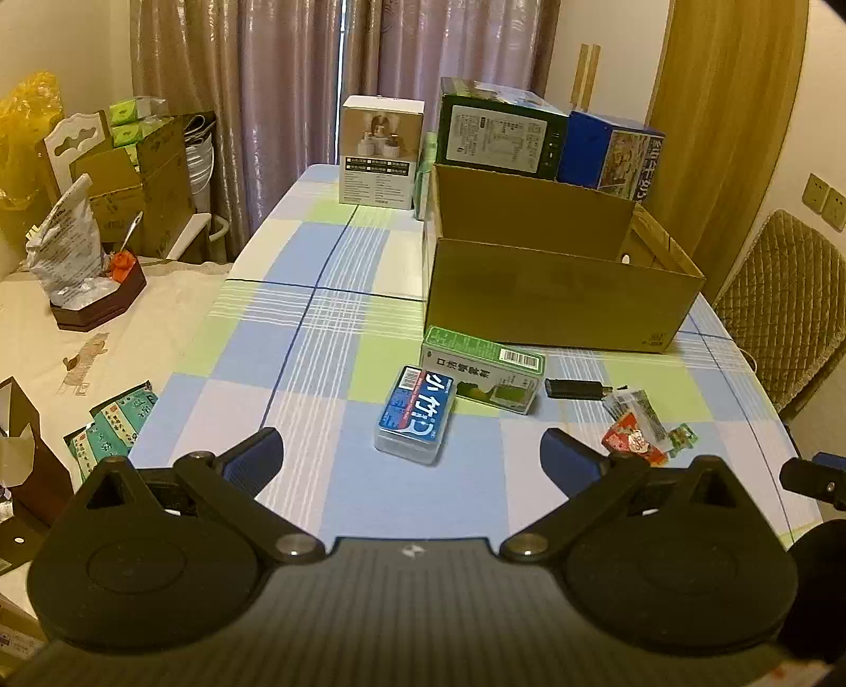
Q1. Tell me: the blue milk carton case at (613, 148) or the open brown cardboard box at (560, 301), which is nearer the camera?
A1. the open brown cardboard box

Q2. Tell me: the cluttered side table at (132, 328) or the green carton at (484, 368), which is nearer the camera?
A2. the green carton

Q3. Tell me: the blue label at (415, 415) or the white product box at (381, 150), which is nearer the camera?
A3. the blue label

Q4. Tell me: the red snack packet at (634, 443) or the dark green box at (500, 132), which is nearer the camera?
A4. the red snack packet

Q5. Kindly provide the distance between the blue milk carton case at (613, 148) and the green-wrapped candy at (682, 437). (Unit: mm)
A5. 492 mm

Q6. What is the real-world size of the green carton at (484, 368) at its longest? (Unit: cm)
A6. 11.4 cm

